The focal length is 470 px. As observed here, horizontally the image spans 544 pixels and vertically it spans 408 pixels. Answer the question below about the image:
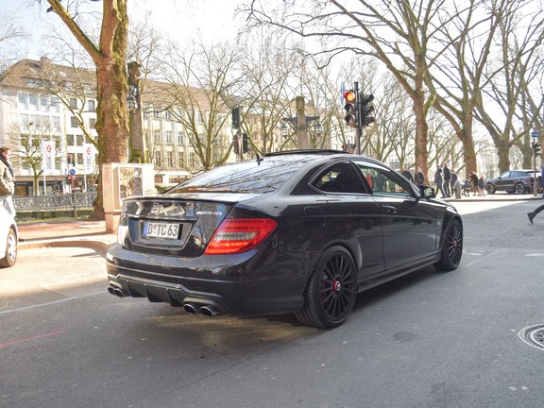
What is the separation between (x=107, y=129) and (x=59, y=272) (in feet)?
26.5

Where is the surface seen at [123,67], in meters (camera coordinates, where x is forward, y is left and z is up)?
(14.50, 4.57, 4.19)

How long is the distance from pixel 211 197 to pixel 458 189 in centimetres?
2597

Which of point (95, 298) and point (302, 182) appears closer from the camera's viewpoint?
point (302, 182)

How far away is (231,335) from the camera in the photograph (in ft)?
13.1

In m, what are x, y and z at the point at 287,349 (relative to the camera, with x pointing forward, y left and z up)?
(3.62, -0.12, -1.12)

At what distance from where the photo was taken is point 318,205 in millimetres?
4006

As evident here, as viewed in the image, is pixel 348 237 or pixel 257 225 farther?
pixel 348 237

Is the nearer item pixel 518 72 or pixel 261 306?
pixel 261 306

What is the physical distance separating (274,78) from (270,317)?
32.3 meters

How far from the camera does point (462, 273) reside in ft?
20.4

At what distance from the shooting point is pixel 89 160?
38.7m

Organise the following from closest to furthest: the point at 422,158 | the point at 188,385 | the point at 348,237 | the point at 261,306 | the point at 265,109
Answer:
the point at 188,385 → the point at 261,306 → the point at 348,237 → the point at 422,158 → the point at 265,109

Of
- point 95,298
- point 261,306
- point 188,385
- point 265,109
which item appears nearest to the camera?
point 188,385

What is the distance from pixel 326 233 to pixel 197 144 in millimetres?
34523

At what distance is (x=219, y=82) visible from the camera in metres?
35.0

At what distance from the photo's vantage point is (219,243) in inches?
139

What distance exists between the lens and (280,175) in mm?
4215

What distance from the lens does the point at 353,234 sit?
4327 millimetres

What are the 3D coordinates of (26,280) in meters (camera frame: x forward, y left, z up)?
(6.72, 3.49, -1.10)

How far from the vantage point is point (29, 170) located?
2650 inches

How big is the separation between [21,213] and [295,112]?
84.2 ft

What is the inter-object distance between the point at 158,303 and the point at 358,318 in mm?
2144
